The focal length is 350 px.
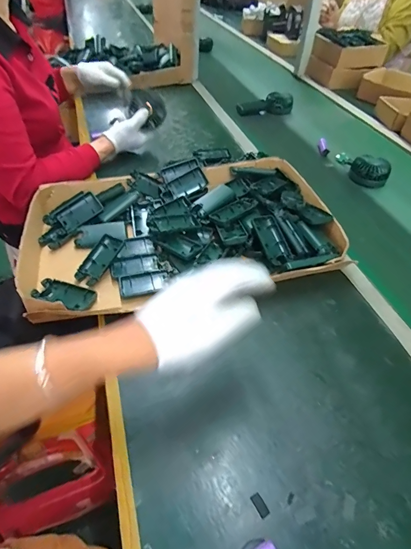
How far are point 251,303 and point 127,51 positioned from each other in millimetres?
1279

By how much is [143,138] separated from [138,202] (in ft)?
0.778

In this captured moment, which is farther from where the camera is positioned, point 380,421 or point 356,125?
point 356,125

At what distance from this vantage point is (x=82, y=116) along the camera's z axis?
1.019 meters

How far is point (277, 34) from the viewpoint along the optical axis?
1.530 meters

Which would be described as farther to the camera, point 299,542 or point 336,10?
point 336,10

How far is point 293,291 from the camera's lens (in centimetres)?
54.0

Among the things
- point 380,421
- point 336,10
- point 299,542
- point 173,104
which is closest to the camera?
point 299,542

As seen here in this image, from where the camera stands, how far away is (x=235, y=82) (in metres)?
1.458

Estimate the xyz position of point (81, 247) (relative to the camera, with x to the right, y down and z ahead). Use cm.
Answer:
(-22.1, -4.8, 61.5)

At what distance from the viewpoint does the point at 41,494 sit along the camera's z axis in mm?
717

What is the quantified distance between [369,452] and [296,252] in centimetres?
30.4

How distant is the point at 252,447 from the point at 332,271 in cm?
32.4

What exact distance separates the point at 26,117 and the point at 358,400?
792 millimetres

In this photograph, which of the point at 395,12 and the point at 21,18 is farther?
the point at 395,12

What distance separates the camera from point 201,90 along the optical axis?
48.87 inches

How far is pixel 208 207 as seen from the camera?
64.4 cm

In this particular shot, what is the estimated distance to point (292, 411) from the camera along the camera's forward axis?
1.389 feet

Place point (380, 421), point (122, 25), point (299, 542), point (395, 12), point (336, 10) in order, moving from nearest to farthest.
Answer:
point (299, 542) < point (380, 421) < point (395, 12) < point (336, 10) < point (122, 25)

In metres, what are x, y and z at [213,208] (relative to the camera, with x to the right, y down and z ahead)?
(0.015, -0.122, 0.643)

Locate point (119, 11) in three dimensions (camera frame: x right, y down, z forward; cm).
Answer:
(-55.3, -169.2, 223.5)

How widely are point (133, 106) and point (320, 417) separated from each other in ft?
2.543

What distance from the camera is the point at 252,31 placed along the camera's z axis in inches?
69.24
